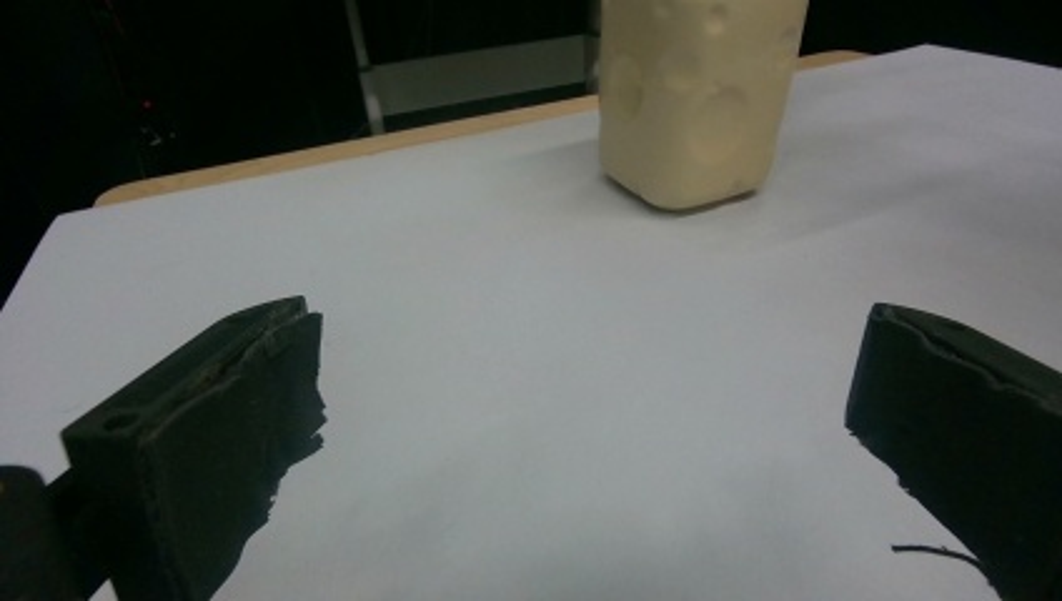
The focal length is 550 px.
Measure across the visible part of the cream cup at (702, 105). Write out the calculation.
Actual size ≈ 9.8 cm
Edges: (599, 105), (785, 105)
Apparent size = 785 - 599 = 186 px
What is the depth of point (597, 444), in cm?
18.2
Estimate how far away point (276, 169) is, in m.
0.44
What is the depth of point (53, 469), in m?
0.18
